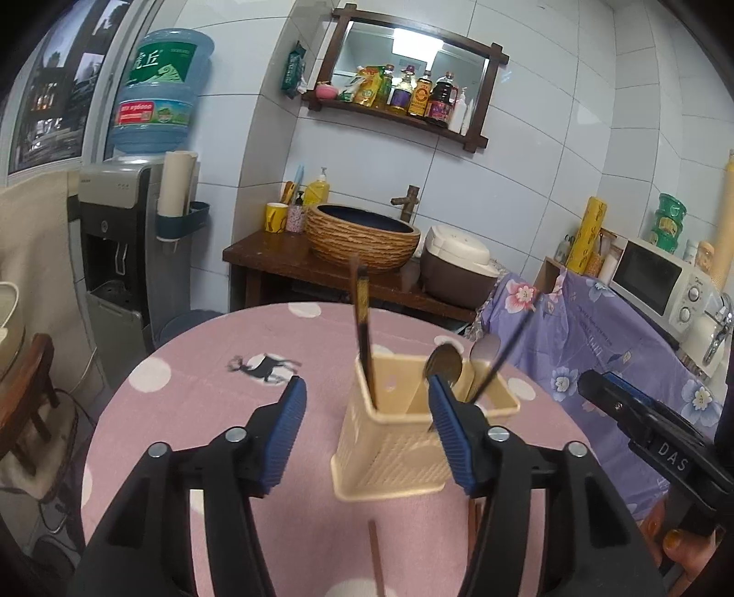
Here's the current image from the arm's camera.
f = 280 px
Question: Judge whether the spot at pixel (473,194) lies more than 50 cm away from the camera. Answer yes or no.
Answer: Yes

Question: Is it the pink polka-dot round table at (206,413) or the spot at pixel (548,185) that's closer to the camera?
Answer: pink polka-dot round table at (206,413)

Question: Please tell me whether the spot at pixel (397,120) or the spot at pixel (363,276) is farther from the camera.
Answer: spot at pixel (397,120)

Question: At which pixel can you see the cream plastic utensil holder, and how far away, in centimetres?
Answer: (404,441), 19 cm

